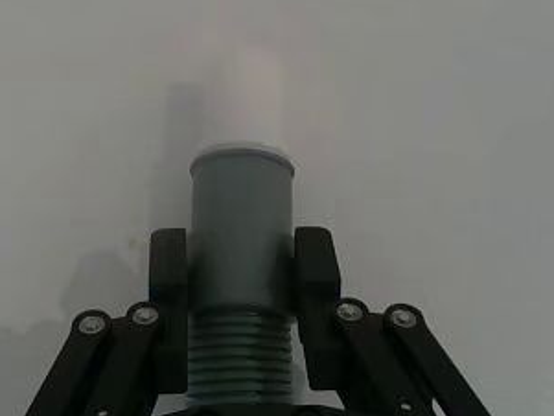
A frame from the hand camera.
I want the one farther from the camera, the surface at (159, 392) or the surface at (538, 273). The surface at (538, 273)
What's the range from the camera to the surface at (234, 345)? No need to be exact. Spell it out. Sixteen centimetres
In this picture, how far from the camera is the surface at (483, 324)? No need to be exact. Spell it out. Seventeen centimetres
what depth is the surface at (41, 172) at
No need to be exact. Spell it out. Nineteen centimetres
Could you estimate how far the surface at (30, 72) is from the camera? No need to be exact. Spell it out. Nineteen centimetres
